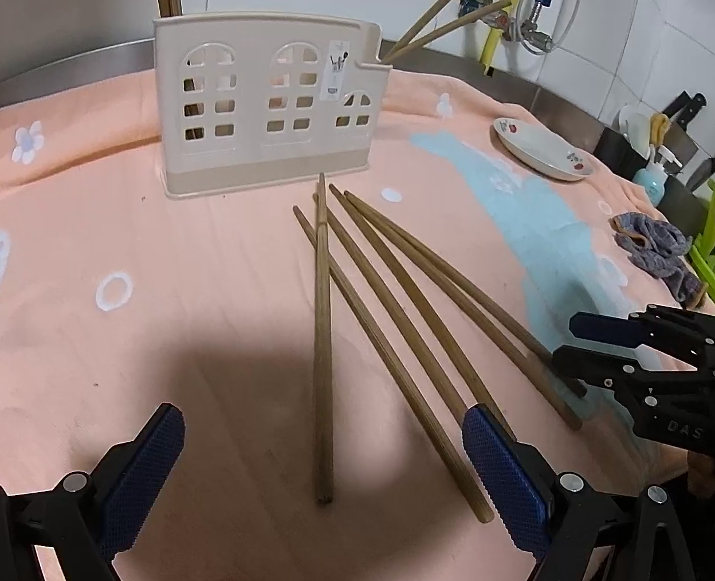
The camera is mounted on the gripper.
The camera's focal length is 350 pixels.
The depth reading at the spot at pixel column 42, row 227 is 19.2 centimeters.
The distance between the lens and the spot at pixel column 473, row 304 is 22.5 centimeters.
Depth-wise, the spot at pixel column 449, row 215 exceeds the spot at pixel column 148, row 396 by 16.8 centimeters.
